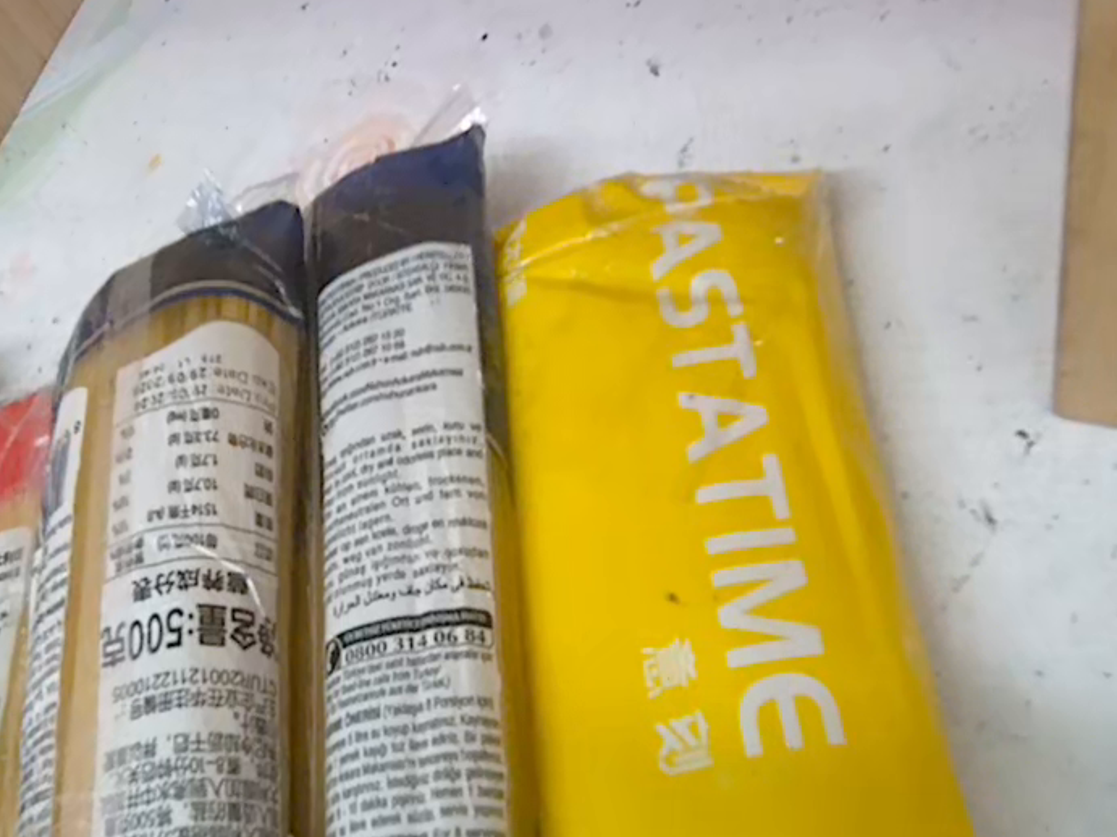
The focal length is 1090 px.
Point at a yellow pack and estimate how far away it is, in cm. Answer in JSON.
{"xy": [726, 663], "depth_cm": 17.9}
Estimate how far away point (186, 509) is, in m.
0.210
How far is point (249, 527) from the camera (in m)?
0.211
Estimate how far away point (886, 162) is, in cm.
24.0
